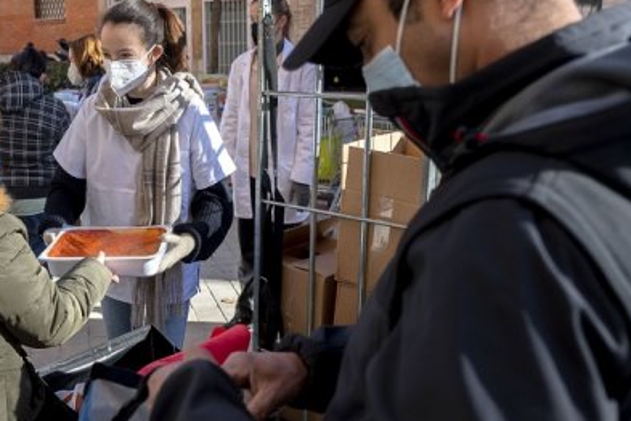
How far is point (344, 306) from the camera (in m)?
2.744
